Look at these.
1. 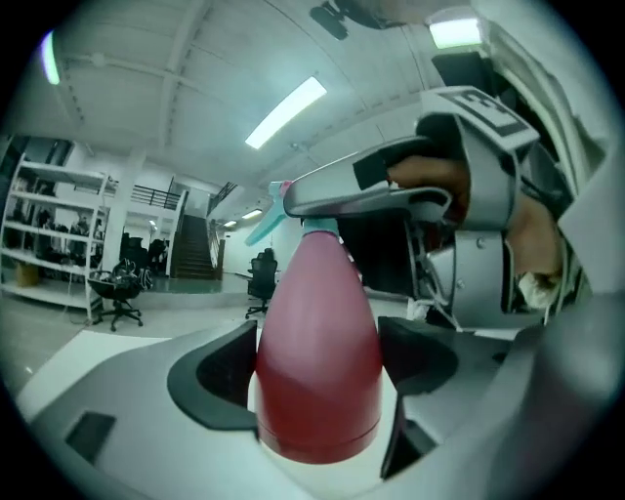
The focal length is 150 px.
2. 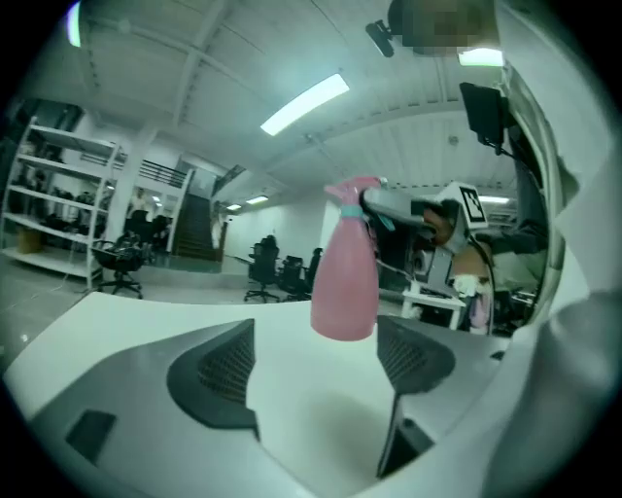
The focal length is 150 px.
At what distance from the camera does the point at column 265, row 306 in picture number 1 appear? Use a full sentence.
The camera sees the point at column 265, row 306 in picture number 1 at a depth of 2.37 meters.
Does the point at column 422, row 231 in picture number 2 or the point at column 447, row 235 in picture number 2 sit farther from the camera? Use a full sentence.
For the point at column 422, row 231 in picture number 2 versus the point at column 447, row 235 in picture number 2, the deeper object is the point at column 422, row 231 in picture number 2.
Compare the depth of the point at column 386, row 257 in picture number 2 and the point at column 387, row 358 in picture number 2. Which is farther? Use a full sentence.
Of the point at column 386, row 257 in picture number 2 and the point at column 387, row 358 in picture number 2, the one farther from the camera is the point at column 386, row 257 in picture number 2.
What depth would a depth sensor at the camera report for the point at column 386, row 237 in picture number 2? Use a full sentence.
The point at column 386, row 237 in picture number 2 is at a depth of 0.21 meters.
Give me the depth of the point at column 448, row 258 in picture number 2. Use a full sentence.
The distance from the camera to the point at column 448, row 258 in picture number 2 is 0.16 meters.
